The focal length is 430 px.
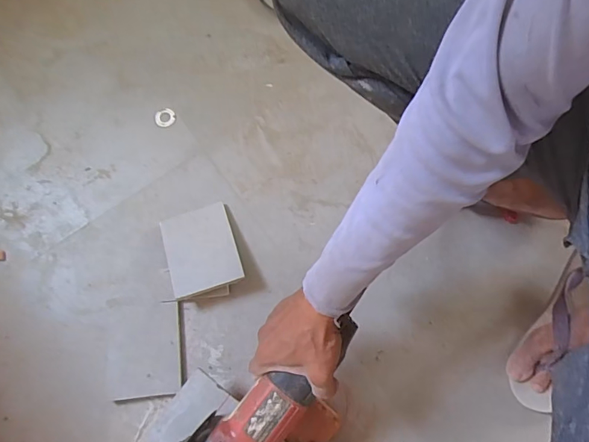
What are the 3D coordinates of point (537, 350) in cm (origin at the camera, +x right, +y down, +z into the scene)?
(31.4, 16.8, 54.9)

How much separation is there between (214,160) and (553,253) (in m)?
0.51

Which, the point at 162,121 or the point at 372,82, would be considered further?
the point at 162,121

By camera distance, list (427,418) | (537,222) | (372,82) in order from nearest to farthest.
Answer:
(372,82)
(427,418)
(537,222)

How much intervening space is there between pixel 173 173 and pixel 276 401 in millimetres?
355

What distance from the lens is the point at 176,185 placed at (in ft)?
2.03

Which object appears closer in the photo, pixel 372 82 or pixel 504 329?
pixel 372 82

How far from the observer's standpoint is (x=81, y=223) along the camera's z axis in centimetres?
60.1

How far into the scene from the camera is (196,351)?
1.863ft

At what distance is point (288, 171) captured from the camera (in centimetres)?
63.3

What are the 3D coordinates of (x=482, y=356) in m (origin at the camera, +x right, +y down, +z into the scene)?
(0.250, 0.181, 0.568)

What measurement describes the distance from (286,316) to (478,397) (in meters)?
0.32

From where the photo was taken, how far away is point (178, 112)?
64.3 cm

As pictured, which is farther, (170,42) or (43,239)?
(170,42)

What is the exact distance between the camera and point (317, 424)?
0.50 meters

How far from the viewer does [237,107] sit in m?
0.65

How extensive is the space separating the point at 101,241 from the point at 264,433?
0.35 metres

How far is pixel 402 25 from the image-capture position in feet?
1.12

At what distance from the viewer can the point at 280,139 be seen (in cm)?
64.4

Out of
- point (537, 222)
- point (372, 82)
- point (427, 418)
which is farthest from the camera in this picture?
point (537, 222)

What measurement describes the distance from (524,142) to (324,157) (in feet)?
1.17

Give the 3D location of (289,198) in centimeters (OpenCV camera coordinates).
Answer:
(-0.7, -3.3, 62.0)

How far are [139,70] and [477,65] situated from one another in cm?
53.8
